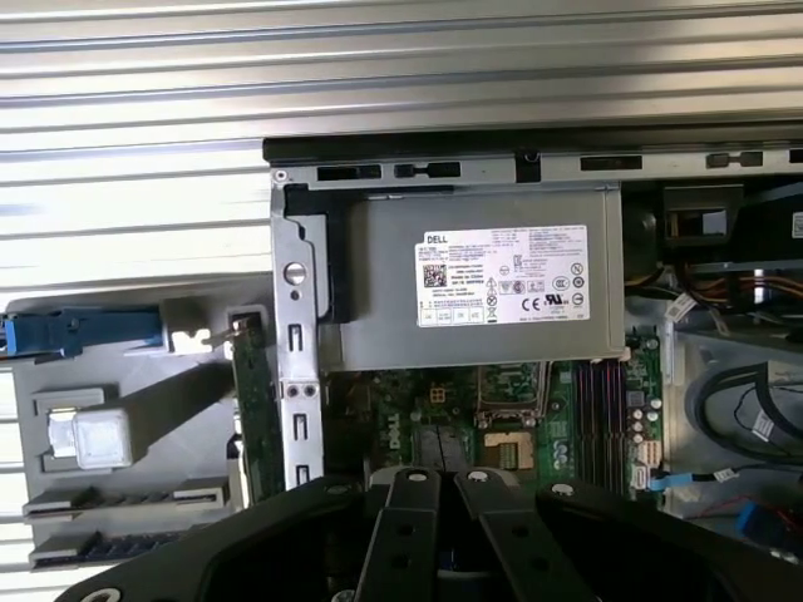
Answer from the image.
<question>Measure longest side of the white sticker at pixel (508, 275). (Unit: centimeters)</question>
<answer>Estimated 7.7 cm.</answer>
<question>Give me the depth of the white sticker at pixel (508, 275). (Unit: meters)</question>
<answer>0.223 m.</answer>
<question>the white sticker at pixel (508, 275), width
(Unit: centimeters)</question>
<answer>Just about 4.2 cm.</answer>
